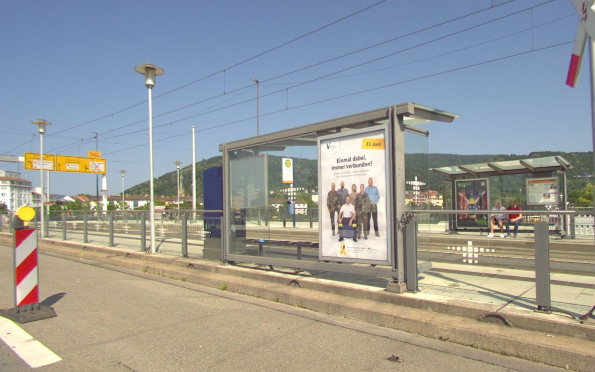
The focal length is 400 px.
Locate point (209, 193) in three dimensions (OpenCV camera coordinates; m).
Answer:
(-1.85, 0.15, 8.50)

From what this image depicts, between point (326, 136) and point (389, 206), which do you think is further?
point (326, 136)

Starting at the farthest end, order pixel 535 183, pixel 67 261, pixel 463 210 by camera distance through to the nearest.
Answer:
1. pixel 535 183
2. pixel 67 261
3. pixel 463 210

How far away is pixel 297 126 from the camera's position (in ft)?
21.0

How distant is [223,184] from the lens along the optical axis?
8216mm

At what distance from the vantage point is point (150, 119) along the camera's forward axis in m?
9.92

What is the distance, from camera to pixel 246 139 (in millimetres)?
7293

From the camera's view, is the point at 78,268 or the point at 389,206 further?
the point at 78,268

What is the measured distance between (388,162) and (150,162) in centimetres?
666

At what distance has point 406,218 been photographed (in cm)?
489

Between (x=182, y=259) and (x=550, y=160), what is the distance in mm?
11812

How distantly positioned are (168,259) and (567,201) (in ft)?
40.3

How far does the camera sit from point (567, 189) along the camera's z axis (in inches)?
493

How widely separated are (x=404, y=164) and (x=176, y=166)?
88.1 feet

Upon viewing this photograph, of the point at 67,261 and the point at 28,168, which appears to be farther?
the point at 28,168

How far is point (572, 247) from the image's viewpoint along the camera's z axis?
10.4 metres

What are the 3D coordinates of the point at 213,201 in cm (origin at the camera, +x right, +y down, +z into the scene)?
(-175, 33, 844)

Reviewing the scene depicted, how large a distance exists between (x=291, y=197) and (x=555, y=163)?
1053 cm

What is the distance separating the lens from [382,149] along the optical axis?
526cm

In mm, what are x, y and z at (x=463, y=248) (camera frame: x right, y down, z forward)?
(1932, 708, 4473)

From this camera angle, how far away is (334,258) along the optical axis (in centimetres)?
820

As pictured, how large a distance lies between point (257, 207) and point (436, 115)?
334 centimetres

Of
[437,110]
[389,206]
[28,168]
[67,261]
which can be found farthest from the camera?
[28,168]
